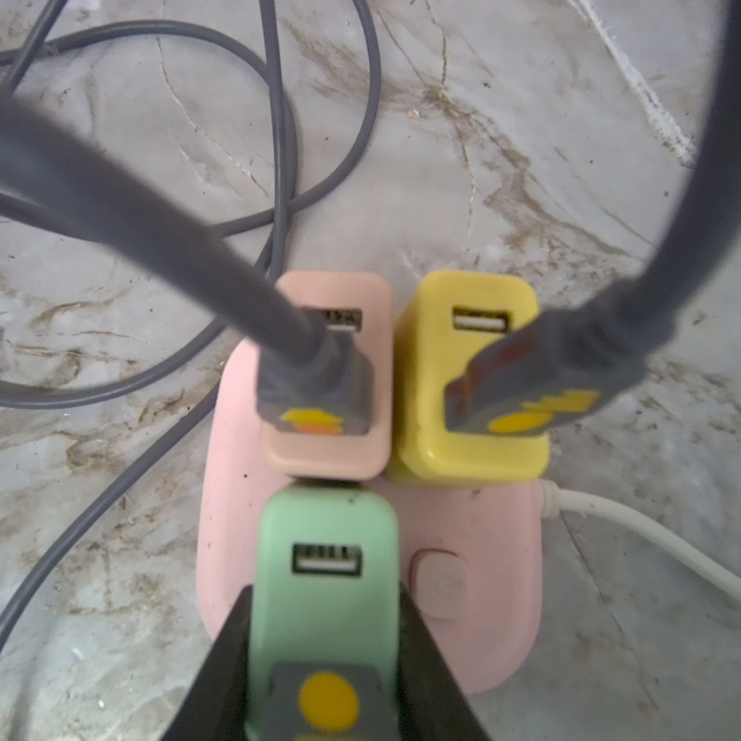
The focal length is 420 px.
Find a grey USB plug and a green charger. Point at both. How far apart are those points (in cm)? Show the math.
Grey USB plug: at (328, 703), depth ≈ 6.2 cm
Green charger: at (328, 519), depth ≈ 7.3 cm
Offset in the image plane ≈ 2.2 cm
Depth offset = 7.3 - 6.2 = 1.1 cm
Distance = √(offset in the image plane² + depth offset²) = √(2.2² + 1.1²) = 2.5 cm
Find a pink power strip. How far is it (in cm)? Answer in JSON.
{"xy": [475, 544], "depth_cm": 10.4}
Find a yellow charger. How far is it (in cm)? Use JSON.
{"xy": [470, 287], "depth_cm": 8.2}
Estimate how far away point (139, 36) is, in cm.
20.1
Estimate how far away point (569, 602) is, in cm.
13.9
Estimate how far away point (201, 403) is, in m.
0.154
